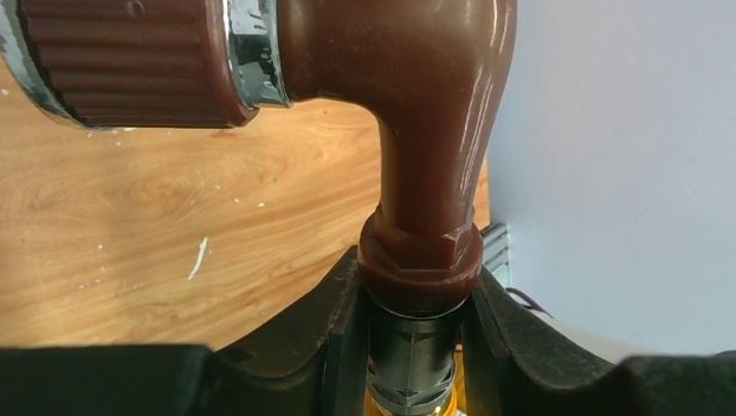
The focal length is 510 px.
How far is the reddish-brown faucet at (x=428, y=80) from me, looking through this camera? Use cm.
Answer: Roughly 7.9cm
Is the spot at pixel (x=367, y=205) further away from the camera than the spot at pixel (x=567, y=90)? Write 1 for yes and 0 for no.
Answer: 0
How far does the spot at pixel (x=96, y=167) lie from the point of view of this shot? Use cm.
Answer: Roughly 33.6cm
